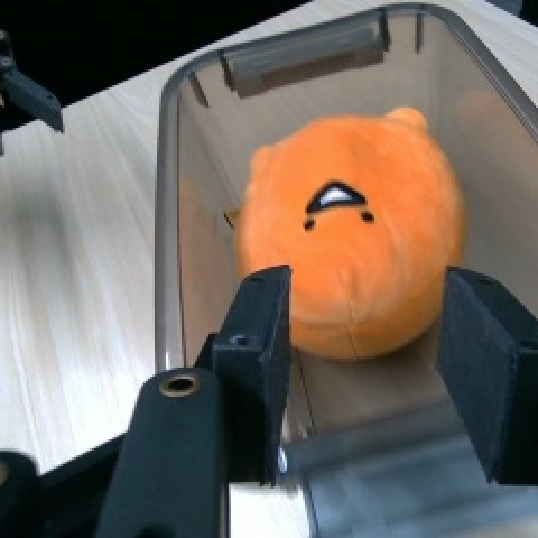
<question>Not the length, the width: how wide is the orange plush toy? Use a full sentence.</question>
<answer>The width across the orange plush toy works out to 4.5 inches.</answer>
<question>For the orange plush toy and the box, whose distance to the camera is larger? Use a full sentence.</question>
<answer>Of the two, the orange plush toy and the box, the farther is the box.</answer>
